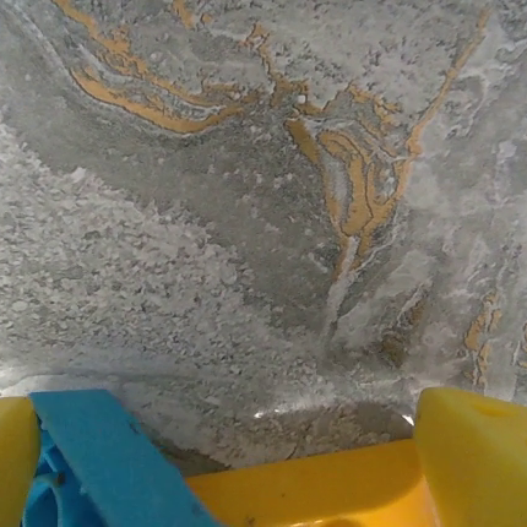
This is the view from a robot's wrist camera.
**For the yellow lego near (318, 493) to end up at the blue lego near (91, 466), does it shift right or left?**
Left

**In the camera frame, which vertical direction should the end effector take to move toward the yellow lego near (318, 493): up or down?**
Down

